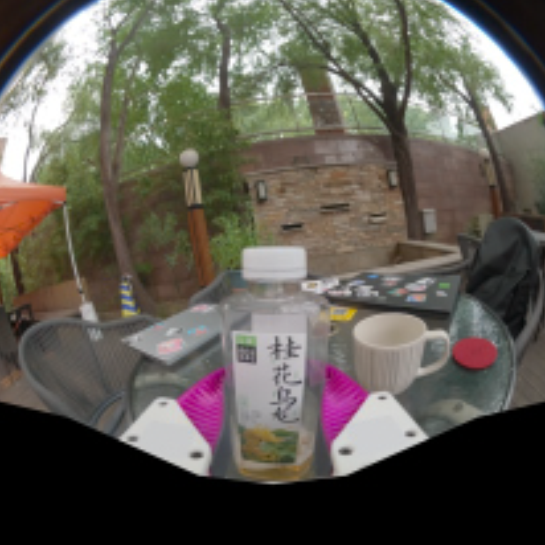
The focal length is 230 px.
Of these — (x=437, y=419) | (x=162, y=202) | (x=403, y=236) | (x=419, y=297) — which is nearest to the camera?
(x=437, y=419)

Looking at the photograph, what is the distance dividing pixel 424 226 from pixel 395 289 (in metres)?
3.725

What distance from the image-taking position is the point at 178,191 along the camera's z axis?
2526 mm

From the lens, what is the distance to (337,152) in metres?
3.064

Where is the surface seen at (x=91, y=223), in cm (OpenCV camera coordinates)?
(-253.5, -68.9, 241.7)

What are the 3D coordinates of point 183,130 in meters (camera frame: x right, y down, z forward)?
(-1.132, -1.806, 2.378)

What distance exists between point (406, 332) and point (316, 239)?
123.55 inches

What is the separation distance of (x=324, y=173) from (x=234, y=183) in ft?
4.491

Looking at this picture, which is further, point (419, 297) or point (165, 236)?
point (165, 236)

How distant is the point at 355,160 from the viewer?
10.209 ft

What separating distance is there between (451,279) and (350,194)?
305.8 cm

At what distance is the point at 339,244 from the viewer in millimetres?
3340

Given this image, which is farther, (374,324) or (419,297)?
(419,297)

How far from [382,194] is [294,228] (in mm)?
1573

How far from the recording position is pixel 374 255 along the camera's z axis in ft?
11.195

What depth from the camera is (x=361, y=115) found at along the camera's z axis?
289.9 cm

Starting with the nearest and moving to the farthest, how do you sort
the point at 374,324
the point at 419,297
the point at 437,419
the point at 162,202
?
the point at 437,419
the point at 374,324
the point at 419,297
the point at 162,202

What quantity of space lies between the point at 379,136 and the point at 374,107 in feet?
1.782

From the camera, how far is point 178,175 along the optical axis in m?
2.487

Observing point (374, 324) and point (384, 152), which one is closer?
point (374, 324)

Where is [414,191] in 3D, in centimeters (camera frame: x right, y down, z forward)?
(236.9, -135.8, 316.6)

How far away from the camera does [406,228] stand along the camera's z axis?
3.401 metres

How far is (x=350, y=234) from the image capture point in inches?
131.03
